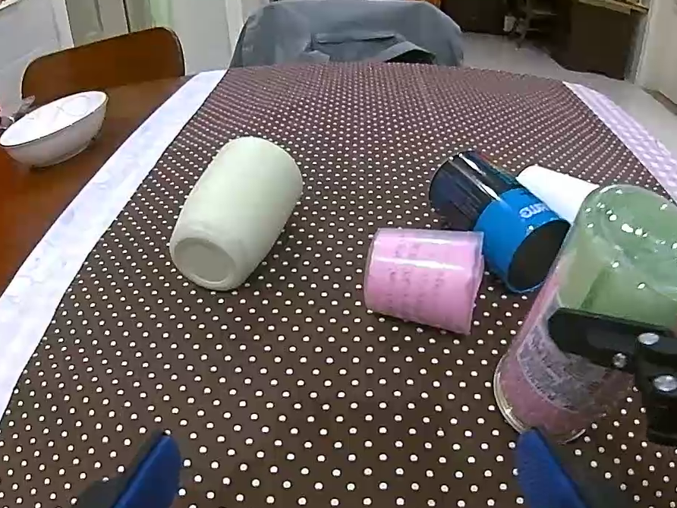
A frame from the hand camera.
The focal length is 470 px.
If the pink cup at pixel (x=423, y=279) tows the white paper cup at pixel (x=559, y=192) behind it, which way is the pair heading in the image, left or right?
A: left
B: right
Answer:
A
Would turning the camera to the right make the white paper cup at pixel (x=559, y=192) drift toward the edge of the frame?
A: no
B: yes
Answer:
A
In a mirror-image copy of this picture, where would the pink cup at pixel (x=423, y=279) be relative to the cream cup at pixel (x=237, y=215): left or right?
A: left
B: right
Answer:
A
